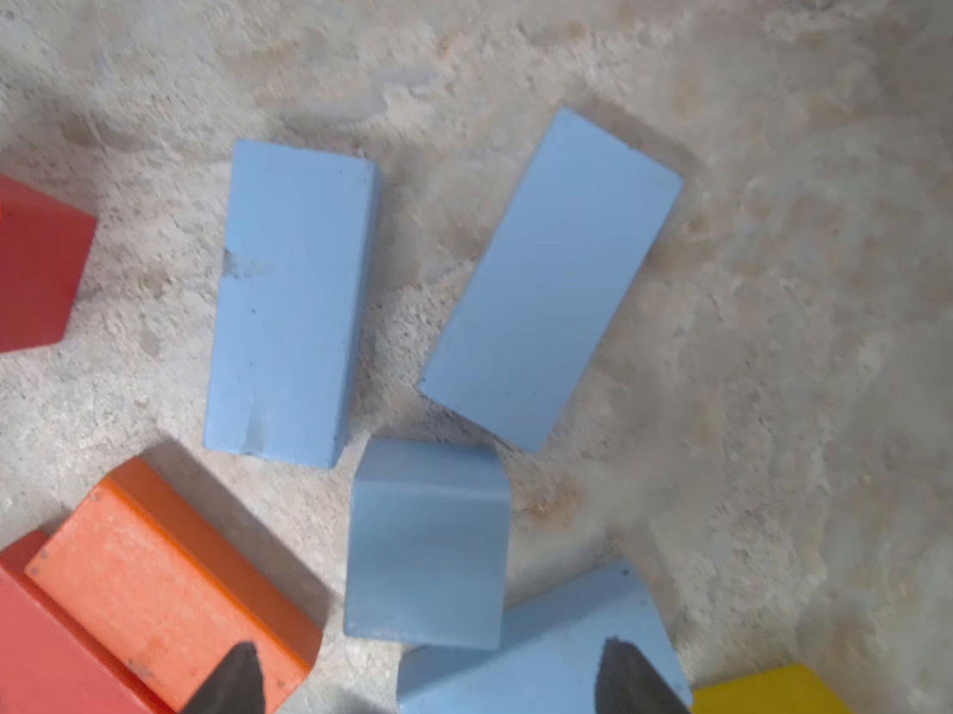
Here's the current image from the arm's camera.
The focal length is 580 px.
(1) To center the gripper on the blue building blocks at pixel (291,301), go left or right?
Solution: Left
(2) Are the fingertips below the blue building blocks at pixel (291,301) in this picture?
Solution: Yes
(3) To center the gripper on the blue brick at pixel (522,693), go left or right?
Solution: Right
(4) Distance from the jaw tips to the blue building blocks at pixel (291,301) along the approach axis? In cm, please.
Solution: Approximately 4.9 cm
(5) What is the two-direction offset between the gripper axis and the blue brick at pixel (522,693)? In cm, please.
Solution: Right by 2.0 cm; down by 3.6 cm
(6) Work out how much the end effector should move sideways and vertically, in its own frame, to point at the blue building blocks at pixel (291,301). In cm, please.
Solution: Left by 3.0 cm; up by 3.9 cm
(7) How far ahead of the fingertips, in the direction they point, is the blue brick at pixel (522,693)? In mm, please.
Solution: Approximately 20 mm
